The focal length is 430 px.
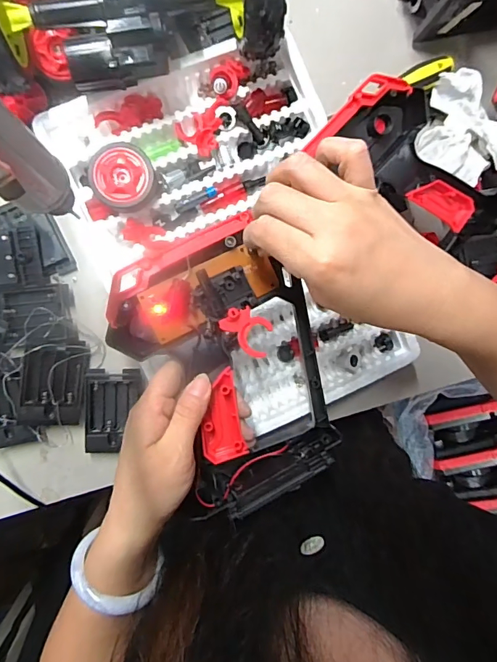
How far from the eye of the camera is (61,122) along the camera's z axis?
38.8cm

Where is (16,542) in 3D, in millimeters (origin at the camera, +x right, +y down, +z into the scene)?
(-386, 351, 711)

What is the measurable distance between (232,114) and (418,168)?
180 mm

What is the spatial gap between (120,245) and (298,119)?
0.21 meters

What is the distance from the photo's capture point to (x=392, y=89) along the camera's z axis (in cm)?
36.7

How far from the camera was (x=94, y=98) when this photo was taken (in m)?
0.39

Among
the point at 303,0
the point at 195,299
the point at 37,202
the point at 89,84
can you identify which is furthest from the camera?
the point at 303,0

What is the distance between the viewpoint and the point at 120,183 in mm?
380

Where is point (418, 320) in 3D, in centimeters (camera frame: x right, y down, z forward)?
(10.1, -0.6, 25.5)

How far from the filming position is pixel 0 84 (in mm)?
326

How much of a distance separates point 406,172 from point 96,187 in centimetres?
27.9

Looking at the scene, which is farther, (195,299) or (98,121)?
(98,121)

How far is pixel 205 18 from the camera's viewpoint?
0.42 m

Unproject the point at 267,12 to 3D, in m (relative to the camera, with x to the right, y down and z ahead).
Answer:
(0.015, -0.240, 0.322)

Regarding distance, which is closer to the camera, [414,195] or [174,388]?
[174,388]

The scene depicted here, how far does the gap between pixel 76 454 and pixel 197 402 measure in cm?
20.1

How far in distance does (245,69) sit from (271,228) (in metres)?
0.24

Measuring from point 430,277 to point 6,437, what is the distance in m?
0.40

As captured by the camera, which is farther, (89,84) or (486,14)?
(486,14)

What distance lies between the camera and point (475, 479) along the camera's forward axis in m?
0.70

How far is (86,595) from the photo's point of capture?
0.31m

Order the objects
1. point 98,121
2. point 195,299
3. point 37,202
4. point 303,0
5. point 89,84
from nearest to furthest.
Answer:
1. point 37,202
2. point 195,299
3. point 89,84
4. point 98,121
5. point 303,0

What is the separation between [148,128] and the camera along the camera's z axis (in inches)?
15.77
